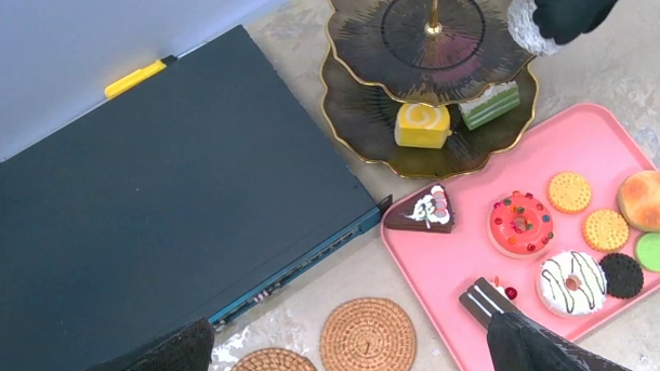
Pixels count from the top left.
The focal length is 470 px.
Q: Which side of the pink tray located at (580, 142) would you tap to send it away from the middle of the picture, left or right?
A: left
Q: Of the left or right border of the picture, which does the donut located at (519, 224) sit nearer to?
A: right
Q: To slide the donut to the horizontal centre of the photo, which way should it move, right or left?
A: left
